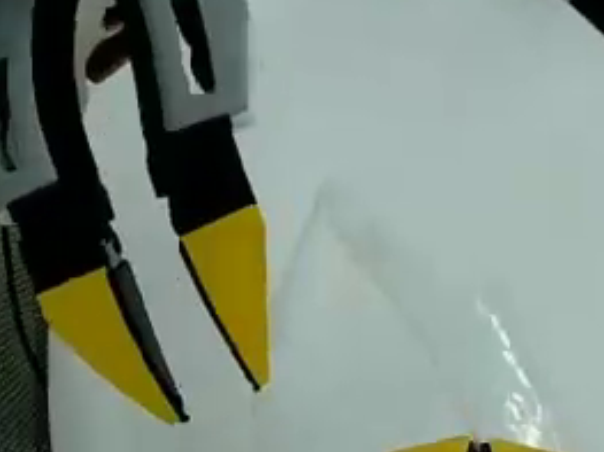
### Could you work out the distance between the surface at (x=527, y=276) and the surface at (x=322, y=333), in m?
About 0.189m.

### In terms of depth, which comes first from the camera: the surface at (x=501, y=333) or the surface at (x=311, y=446)?
The surface at (x=311, y=446) is in front.

### I want the one farther from the camera, the surface at (x=527, y=276) or the surface at (x=322, y=333).
The surface at (x=527, y=276) is the more distant one.

### Guess how far the surface at (x=184, y=329) is from the lens. I need it in m.
It's roughly 0.258m from the lens.

### From where this photo was taken, how far away is the surface at (x=329, y=265), in m?
Somewhere near 0.316m.

### Determine the distance from the surface at (x=329, y=265) to the surface at (x=311, y=446). I need it in m.
Straight line: 0.121m.

### Please report the distance between the lens and the surface at (x=223, y=294). I need it in m.
Depth: 0.122m.

